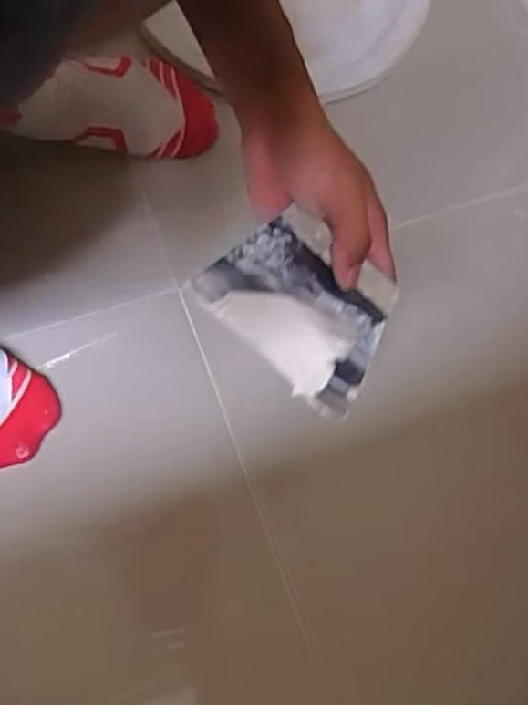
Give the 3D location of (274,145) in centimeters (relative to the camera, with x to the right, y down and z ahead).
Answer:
(0.6, -11.9, 39.6)

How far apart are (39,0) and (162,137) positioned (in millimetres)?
285

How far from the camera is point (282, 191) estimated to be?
40.3cm

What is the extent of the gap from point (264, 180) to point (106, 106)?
25.3 centimetres

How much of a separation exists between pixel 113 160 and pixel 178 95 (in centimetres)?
8.3

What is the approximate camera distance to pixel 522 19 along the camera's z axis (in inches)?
28.68

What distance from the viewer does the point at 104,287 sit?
0.565 meters

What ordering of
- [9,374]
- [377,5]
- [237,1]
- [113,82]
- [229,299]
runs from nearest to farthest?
1. [229,299]
2. [237,1]
3. [9,374]
4. [113,82]
5. [377,5]

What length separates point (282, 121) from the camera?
15.71 inches

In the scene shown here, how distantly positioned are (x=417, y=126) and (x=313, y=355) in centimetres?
55.1

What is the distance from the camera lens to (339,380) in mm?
374

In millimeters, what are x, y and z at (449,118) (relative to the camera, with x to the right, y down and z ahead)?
(213, -270, 792)

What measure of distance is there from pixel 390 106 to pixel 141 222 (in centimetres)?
41.3

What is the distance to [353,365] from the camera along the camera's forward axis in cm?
38.2

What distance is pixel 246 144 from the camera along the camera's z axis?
0.412 meters

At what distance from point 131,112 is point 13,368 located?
0.794 feet

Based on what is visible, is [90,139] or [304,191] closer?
[304,191]

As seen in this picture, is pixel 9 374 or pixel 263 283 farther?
pixel 9 374

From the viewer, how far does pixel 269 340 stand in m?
0.366

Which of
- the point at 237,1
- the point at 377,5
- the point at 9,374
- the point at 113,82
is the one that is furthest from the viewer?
the point at 377,5

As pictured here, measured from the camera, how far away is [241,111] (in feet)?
1.366

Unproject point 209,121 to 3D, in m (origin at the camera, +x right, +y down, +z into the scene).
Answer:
(-0.049, -0.208, 0.624)

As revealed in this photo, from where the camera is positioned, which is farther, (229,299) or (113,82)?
(113,82)
